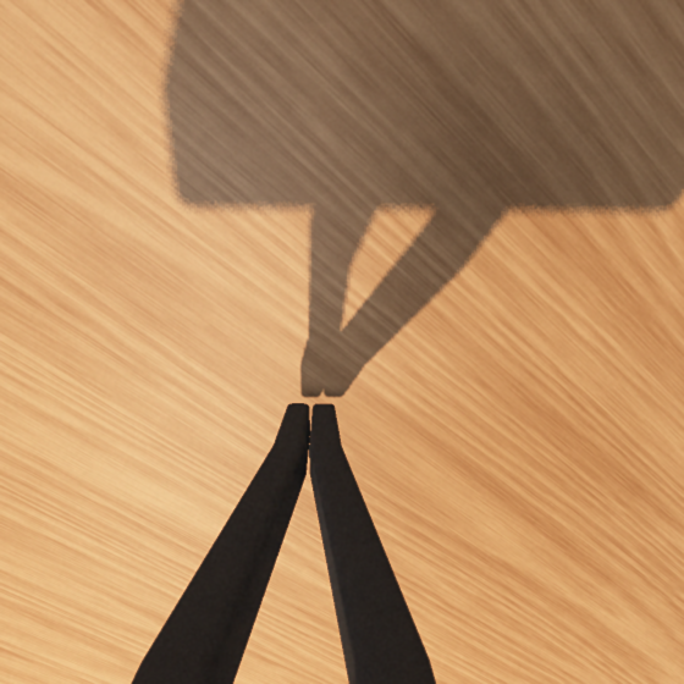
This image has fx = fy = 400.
How far to the left or right of where the gripper is pointing is the spot at (x=28, y=469) in cm?
Answer: Left: 11.4 centimetres.
Horizontal and vertical move so the jaws point at the spot at (x=186, y=167) in cm?
Answer: Left: 3.6 centimetres; up: 7.9 centimetres.
distance gripper fingertips→the spot at (x=246, y=312) in cm?
Answer: 4.4 centimetres.
For this image, determine the depth of the spot at (x=186, y=167). Use cm.
Answer: 11.8 centimetres.
Robot, how far up or down in your own frame do you need to shift to line up with the spot at (x=28, y=469) in cm?
Answer: Down: 3.0 centimetres.
what's the forward distance to the spot at (x=28, y=469) from the fingertips along the gripper's axis
Use cm.
Answer: 1.1 centimetres.
